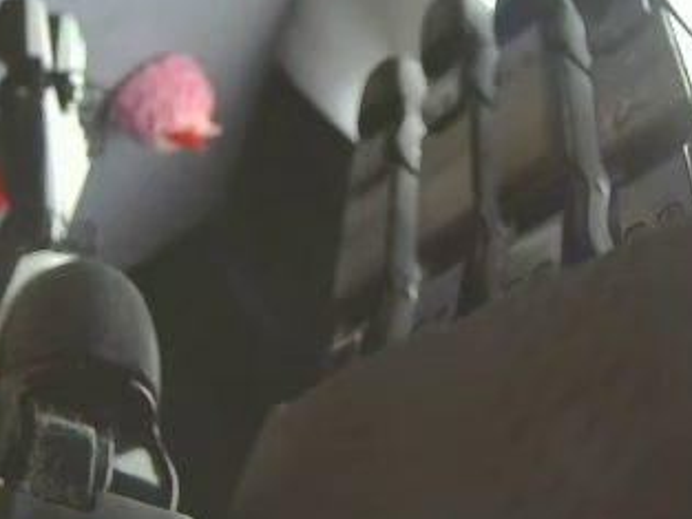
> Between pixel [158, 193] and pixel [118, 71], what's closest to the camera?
Pixel [118, 71].
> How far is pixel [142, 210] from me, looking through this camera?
64.6 cm.
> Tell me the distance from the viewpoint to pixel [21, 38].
28.5 cm.
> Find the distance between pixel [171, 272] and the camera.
74.4 cm.
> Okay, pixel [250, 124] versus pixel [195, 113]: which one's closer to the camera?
Pixel [195, 113].
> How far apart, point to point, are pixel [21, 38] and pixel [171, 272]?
47.2 cm.
